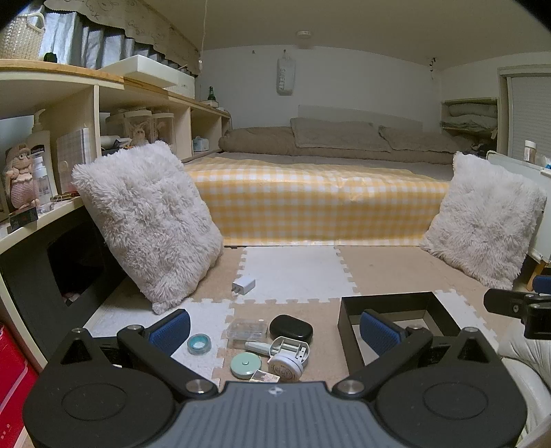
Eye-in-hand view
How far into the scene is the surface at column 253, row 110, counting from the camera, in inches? About 75.6 in.
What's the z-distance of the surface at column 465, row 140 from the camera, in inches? About 66.8 in.
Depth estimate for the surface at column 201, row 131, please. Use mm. About 1633 mm.
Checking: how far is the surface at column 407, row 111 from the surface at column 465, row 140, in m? About 0.610 m.
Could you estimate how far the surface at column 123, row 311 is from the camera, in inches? About 20.0 in.
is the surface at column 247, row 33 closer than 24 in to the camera No.
